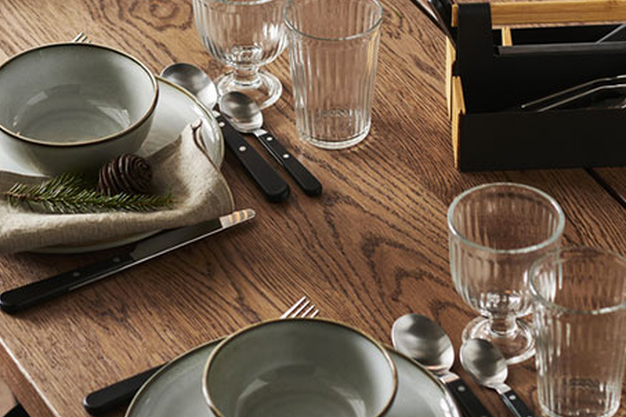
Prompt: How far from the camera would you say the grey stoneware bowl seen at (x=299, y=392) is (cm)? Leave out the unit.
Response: 195

